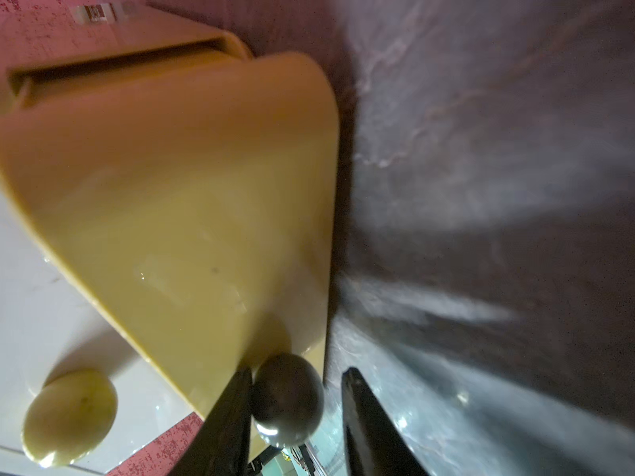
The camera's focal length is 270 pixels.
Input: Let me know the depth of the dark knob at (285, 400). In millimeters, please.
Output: Approximately 86 mm.
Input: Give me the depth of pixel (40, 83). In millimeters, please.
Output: Approximately 63 mm.
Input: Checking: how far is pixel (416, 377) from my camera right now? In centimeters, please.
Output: Approximately 9.0 cm.
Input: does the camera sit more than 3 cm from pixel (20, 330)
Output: Yes.
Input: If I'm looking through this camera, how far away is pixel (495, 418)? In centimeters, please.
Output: Approximately 7.0 cm.
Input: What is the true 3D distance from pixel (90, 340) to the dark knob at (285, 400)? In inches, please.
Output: Approximately 3.1 in.
